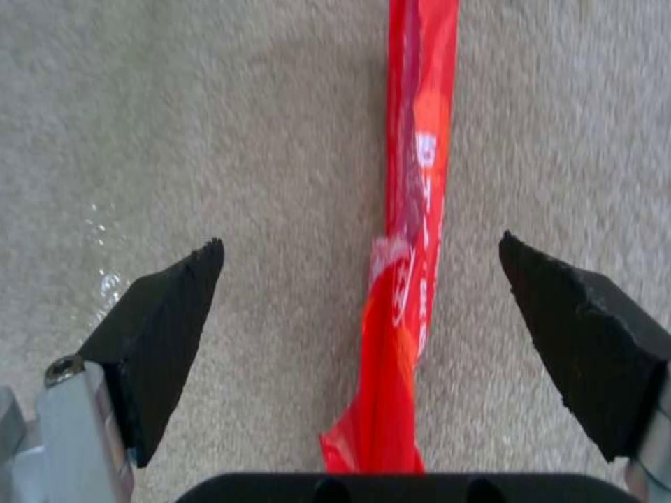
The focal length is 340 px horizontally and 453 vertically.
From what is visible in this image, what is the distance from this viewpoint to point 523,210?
19.6cm

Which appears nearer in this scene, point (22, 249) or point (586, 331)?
point (586, 331)

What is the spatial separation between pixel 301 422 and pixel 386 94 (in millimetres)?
154

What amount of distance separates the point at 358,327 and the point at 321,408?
0.043m

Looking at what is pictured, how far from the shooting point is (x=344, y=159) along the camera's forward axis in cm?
20.1

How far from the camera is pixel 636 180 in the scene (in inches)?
7.58

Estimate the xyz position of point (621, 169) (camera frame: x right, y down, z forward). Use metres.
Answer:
(0.162, -0.036, 0.193)

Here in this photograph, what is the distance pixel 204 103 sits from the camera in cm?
20.4

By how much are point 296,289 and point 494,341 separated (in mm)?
118

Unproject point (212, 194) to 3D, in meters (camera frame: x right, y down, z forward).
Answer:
(-0.075, -0.027, 0.204)

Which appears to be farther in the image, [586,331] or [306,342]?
[306,342]

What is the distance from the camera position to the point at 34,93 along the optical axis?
0.209m

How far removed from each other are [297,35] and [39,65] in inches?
6.31

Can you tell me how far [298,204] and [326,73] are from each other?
0.060 meters

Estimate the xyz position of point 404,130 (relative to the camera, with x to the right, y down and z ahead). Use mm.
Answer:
(37, -50, 185)

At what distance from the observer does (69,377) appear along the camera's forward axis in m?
0.063

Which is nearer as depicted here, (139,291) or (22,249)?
(139,291)

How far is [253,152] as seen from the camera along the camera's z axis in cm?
20.3

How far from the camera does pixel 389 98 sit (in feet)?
0.635

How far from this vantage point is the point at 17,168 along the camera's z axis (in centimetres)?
21.0

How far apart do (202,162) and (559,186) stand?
0.209 m
